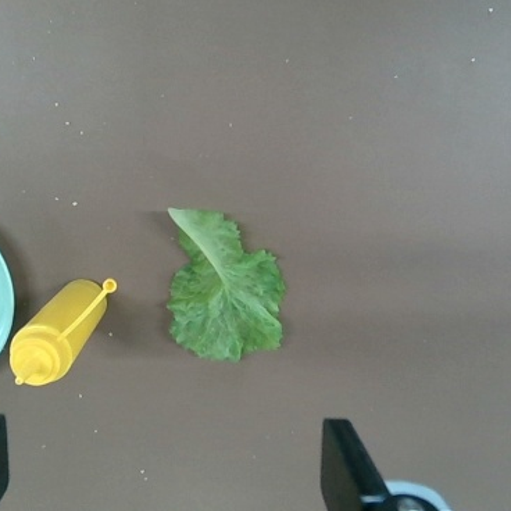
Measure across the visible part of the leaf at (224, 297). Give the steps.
Physical size ≈ 14.1 cm
Edges: (224, 360), (226, 220)
Apparent size = √((226 - 224)² + (360 - 220)²) = 140 px
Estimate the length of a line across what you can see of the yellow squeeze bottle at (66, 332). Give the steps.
Physical size ≈ 4.3 cm
Edges: (38, 314), (83, 343)
Apparent size = √((83 - 38)² + (343 - 314)²) = 54 px
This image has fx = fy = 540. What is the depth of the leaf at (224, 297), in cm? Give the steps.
Distance from the camera = focal length × physical size / apparent size = 540 × 14.1 / 140 = 54.4 cm
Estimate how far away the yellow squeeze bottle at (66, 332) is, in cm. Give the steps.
Distance from the camera = focal length × physical size / apparent size = 540 × 4.3 / 54 = 43.0 cm
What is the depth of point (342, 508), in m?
0.13
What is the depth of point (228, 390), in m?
0.56
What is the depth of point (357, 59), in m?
0.50
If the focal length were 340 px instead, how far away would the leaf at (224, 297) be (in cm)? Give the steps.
Distance from the camera = focal length × physical size / apparent size = 340 × 14.1 / 140 = 34.2 cm
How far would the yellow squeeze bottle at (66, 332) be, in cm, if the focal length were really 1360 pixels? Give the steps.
Distance from the camera = focal length × physical size / apparent size = 1360 × 4.3 / 54 = 108.3 cm
